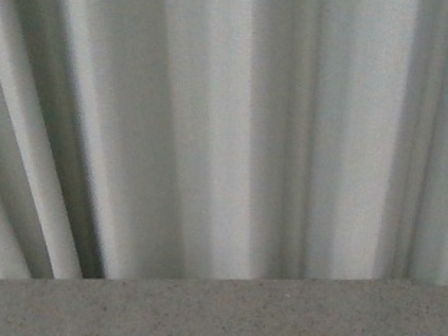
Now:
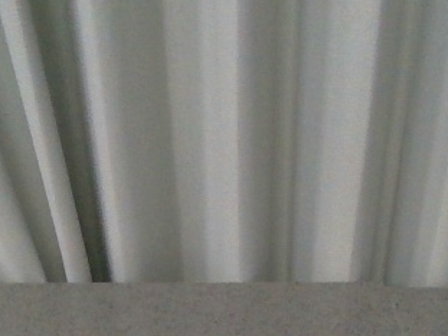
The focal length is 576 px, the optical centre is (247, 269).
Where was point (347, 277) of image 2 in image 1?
[371, 274]
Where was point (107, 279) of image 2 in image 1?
[99, 274]
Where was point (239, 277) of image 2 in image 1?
[249, 273]
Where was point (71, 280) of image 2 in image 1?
[58, 276]
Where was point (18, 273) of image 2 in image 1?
out of view
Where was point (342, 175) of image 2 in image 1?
[368, 160]
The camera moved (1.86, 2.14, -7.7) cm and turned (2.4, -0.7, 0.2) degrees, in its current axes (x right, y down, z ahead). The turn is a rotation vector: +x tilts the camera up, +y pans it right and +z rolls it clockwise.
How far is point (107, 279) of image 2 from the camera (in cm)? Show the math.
In image 1: (99, 274)
Lens distortion: small
Without the rotation = (99, 274) rotated by (-2.4, 0.7, -0.2) degrees = (106, 299)
Parallax in y = 299 - 279 = 20 px
Pixels from centre = 299 - 269 = 30 px
Depth = (focal length * move down - pixels from centre * move ahead) / parallax = (576 * 2.14 - 30 * (-7.7)) / 20 = (1232.64 - (-231)) / 20 = 1463.64 / 20 = 73.2 cm
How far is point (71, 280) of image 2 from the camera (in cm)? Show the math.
In image 1: (58, 276)
Lens distortion: small
Without the rotation = (58, 276) rotated by (-2.4, 0.7, -0.2) degrees = (66, 301)
Parallax in y = 301 - 280 = 21 px
Pixels from centre = 301 - 269 = 32 px
Depth = (focal length * move down - pixels from centre * move ahead) / parallax = (576 * 2.14 - 32 * (-7.7)) / 21 = (1232.64 - (-246.4)) / 21 = 1479.04 / 21 = 70.4 cm
